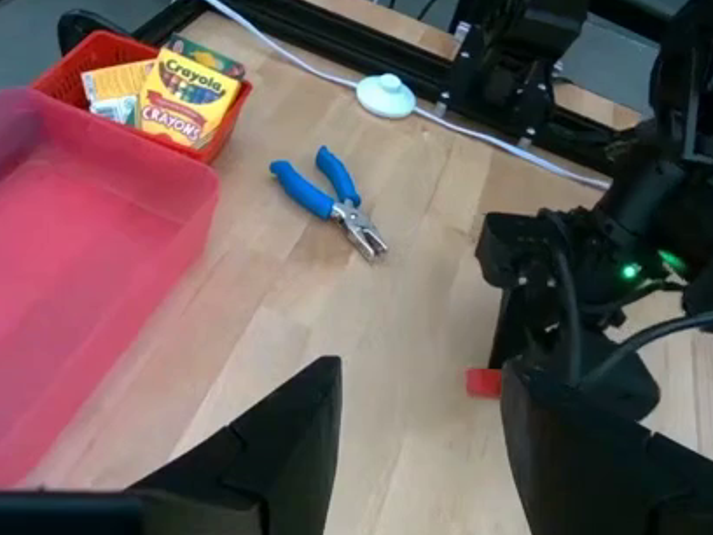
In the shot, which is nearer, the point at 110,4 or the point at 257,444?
the point at 257,444

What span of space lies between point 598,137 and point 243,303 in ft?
1.60

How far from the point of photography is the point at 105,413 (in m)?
0.37

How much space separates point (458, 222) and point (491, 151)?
14.1 centimetres

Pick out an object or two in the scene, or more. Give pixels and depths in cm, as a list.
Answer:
- orange bin [91,58]: 51.6 cm

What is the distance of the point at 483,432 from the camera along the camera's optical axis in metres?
0.43

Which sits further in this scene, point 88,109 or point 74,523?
point 88,109

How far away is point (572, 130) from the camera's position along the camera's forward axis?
0.69m

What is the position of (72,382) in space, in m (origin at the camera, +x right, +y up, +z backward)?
(-0.175, -0.071, -0.349)

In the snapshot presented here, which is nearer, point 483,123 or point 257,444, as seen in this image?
point 257,444

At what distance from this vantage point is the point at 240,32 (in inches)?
27.25

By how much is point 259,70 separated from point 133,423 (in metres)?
0.43

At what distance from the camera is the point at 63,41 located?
1.887ft

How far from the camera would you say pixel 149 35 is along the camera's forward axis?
61.5 centimetres

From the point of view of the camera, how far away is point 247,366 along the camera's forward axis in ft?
1.37

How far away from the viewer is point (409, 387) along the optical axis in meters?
0.44

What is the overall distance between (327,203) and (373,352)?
0.15m

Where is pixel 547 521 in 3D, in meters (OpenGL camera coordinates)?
(0.029, -0.038, -0.083)
